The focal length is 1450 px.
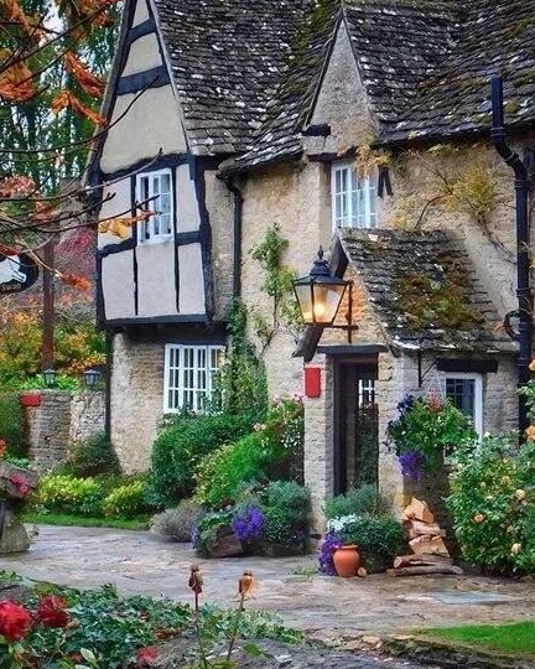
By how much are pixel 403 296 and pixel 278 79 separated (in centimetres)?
744

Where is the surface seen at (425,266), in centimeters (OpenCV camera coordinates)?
(203, -87, 1864)

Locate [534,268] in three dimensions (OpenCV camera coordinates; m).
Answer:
(3.32, -0.82, 18.03)

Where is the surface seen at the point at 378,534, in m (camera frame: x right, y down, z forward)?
(1.29, 2.34, 16.86)

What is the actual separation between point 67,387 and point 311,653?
99.6 feet

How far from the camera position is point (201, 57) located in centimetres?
2416

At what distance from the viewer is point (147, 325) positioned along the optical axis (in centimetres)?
2533

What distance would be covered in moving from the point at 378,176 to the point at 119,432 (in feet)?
28.1

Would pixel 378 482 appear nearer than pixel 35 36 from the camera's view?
No

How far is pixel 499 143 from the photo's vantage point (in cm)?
1788

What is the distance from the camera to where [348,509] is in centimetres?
1768

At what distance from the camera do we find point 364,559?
55.4 ft

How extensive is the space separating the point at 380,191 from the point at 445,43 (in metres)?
2.57

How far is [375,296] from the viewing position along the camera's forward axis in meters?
17.9

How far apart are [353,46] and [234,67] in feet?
14.3

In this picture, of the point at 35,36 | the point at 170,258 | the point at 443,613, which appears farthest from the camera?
the point at 170,258

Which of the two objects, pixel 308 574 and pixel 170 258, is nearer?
pixel 308 574

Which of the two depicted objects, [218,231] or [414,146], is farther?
[218,231]

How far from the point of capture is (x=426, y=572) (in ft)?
54.3

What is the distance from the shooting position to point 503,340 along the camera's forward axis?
18174 millimetres

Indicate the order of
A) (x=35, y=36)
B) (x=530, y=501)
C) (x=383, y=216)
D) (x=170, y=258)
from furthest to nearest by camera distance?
(x=170, y=258), (x=383, y=216), (x=530, y=501), (x=35, y=36)

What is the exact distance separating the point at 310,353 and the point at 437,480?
2.44 metres

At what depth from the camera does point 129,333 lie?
2622 cm
